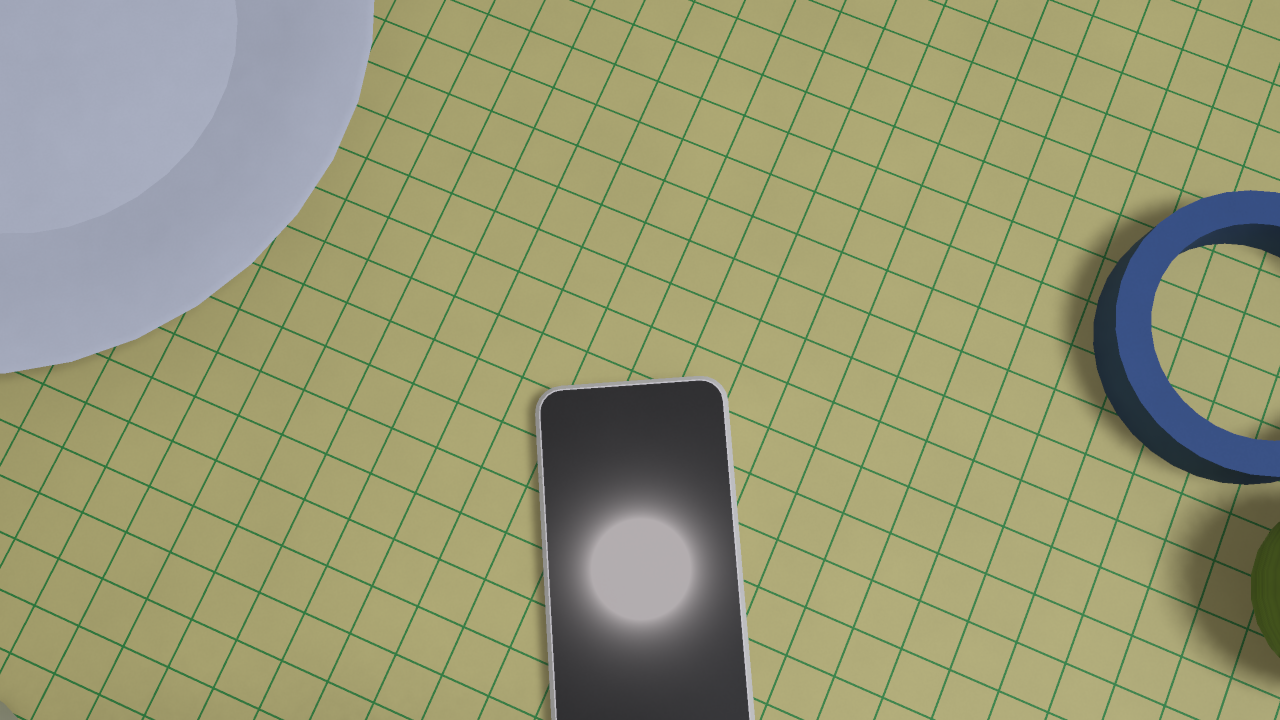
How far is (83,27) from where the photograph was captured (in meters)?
0.497

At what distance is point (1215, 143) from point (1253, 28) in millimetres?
49

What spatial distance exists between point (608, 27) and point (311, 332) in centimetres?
16.1

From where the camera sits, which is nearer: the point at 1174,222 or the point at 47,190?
the point at 1174,222

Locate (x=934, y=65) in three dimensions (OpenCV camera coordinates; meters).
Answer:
(0.111, -0.111, 0.492)

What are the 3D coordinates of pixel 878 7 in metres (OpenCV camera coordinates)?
(0.091, -0.134, 0.497)

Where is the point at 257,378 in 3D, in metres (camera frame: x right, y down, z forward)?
(-0.139, 0.007, 0.472)

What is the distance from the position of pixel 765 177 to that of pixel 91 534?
27.4 cm

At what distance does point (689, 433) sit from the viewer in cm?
45.6

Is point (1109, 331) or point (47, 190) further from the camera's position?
point (47, 190)

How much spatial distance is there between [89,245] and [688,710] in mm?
272

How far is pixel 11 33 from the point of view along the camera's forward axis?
0.497 meters

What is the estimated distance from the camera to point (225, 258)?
459 mm

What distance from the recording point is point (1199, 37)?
1.613ft

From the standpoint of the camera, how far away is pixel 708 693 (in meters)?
0.438

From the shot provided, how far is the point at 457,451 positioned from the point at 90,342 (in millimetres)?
132

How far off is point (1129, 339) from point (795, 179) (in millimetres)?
131

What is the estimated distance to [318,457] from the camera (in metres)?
0.465

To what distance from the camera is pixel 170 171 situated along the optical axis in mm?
484

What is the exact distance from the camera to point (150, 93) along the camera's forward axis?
1.611 ft

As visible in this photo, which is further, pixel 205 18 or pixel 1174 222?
pixel 205 18
